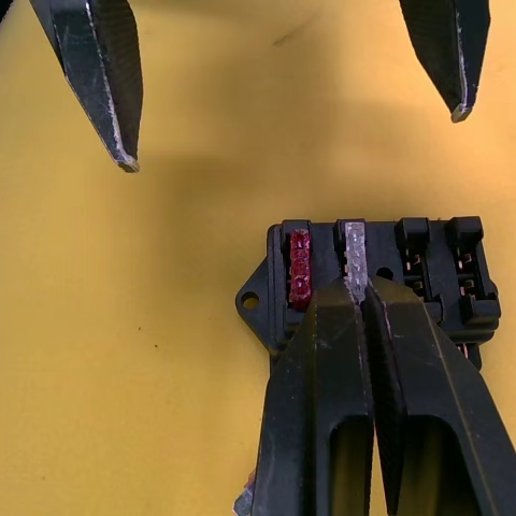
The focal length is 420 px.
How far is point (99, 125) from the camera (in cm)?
8.7
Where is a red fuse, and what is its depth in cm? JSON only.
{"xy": [300, 242], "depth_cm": 11.4}
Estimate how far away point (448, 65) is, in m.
0.105
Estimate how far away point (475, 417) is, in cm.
6.1
